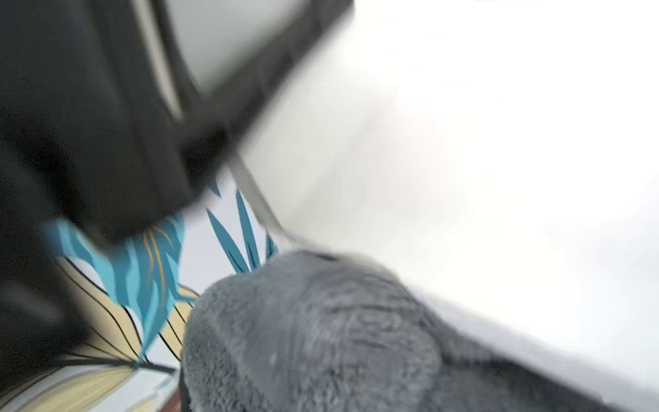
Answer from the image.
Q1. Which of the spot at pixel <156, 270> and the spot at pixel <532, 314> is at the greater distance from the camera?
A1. the spot at pixel <156, 270>

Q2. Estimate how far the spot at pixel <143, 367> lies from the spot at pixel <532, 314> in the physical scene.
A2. 0.463 m

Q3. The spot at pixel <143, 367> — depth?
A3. Roughly 0.412 m.

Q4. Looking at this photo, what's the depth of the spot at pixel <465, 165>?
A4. The depth is 0.095 m.

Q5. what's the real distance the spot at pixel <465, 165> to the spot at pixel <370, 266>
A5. I'd say 0.038 m.

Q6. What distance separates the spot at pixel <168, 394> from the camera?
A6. 0.377 m from the camera.

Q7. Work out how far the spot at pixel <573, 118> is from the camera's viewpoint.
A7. Roughly 0.095 m.

